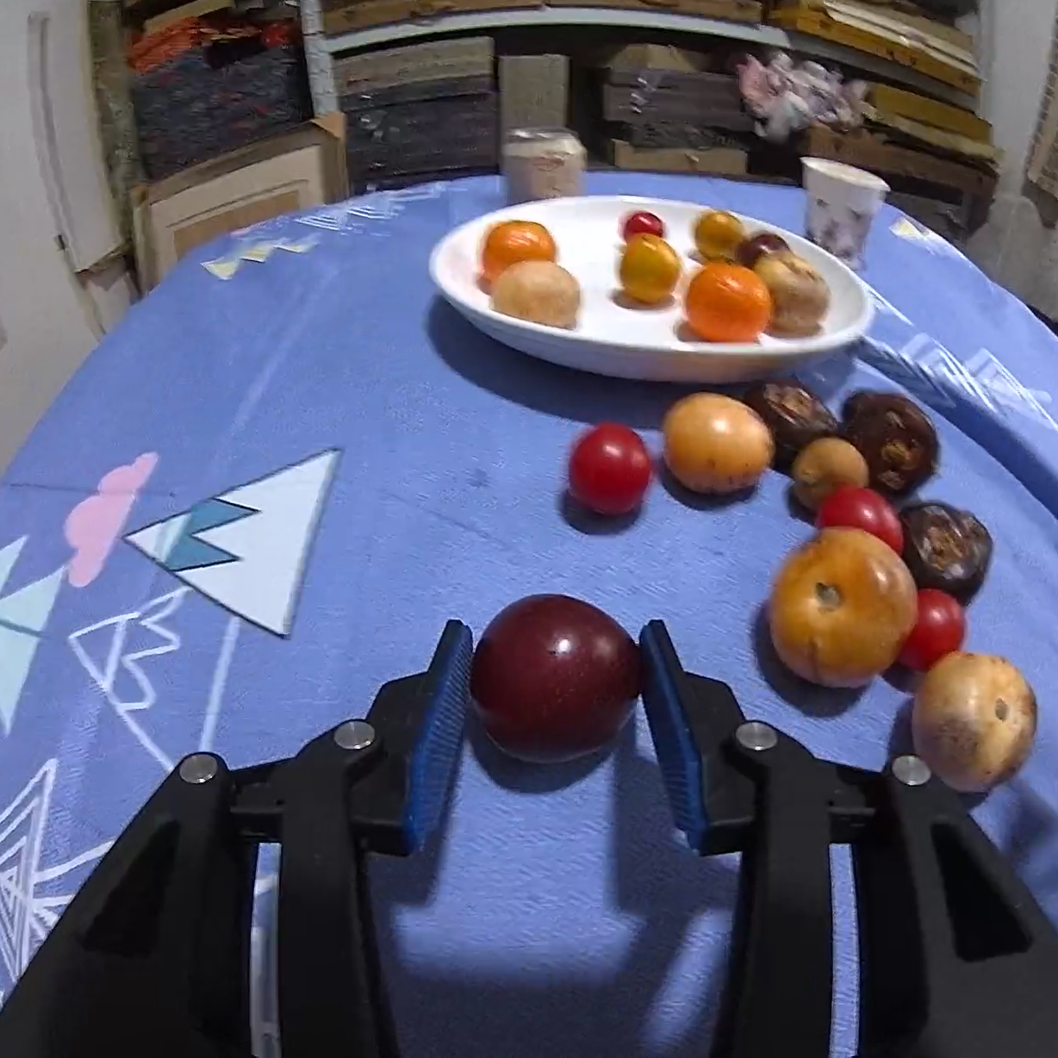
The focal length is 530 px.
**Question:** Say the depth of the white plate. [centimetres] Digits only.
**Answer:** 19.6

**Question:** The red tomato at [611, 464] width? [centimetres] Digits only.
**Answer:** 2.7

